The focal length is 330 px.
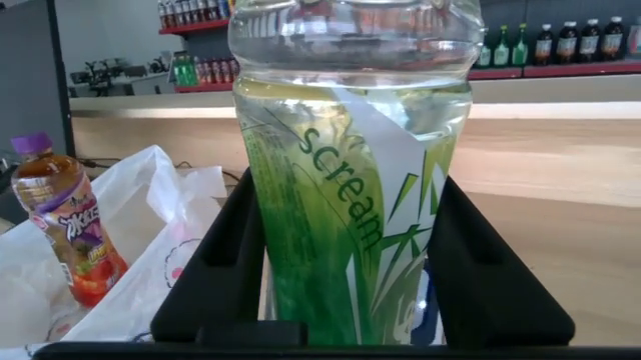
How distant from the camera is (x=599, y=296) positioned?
0.335 metres

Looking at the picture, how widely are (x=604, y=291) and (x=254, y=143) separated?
0.420 m

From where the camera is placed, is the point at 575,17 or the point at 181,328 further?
the point at 575,17

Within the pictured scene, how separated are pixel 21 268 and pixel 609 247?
27.82 inches

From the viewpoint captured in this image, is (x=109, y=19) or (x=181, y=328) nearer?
(x=181, y=328)

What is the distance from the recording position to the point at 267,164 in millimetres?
86

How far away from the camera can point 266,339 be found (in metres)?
0.061

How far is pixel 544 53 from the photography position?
5.262 feet

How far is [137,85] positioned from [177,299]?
4589 mm

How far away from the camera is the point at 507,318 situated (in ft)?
0.214

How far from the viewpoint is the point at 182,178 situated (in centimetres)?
45.9

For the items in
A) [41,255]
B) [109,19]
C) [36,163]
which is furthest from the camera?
[109,19]

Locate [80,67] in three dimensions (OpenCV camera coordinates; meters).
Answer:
(-2.924, -1.391, 4.011)

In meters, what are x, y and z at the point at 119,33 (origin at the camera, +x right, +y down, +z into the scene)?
(-2.576, -1.905, 4.224)

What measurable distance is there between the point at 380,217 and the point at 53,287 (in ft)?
1.691

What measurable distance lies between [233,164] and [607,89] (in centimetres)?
65.7

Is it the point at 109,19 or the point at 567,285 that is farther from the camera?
the point at 109,19

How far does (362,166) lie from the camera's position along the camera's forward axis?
78 millimetres

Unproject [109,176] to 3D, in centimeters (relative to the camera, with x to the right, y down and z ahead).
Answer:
(-30.1, -0.6, 47.0)

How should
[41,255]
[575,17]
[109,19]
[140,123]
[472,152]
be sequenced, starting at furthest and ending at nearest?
[109,19] → [575,17] → [140,123] → [472,152] → [41,255]

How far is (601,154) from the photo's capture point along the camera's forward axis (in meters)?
0.436

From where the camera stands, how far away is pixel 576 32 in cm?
156.4

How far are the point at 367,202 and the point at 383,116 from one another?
2.1 cm
